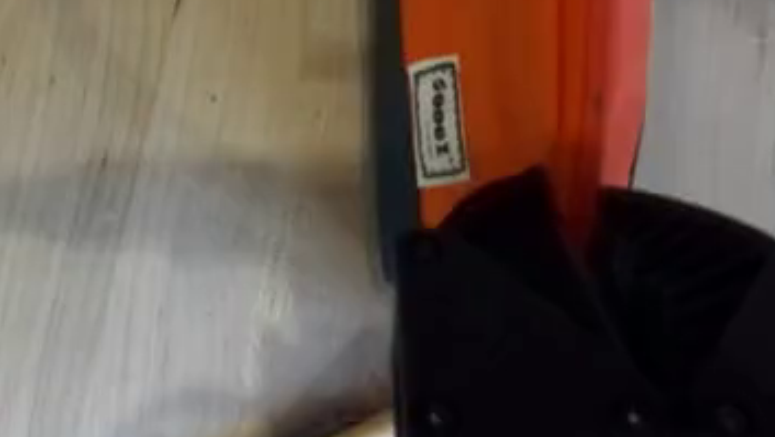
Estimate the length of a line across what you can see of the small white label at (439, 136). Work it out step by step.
Actual size: about 3.7 cm
Opposite edges: (433, 58), (443, 185)
Size in pixels = sqrt((443 - 433)^2 + (185 - 58)^2) = 127 px
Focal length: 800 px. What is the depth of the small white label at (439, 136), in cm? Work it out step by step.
Distance = focal length * actual size / size in pixels = 800 * 3.7 / 127 = 23.3 cm
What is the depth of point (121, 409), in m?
0.249
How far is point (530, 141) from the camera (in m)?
0.206
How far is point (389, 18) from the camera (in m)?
0.281
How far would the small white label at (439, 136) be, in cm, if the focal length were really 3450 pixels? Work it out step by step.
Distance = focal length * actual size / size in pixels = 3450 * 3.7 / 127 = 100.5 cm
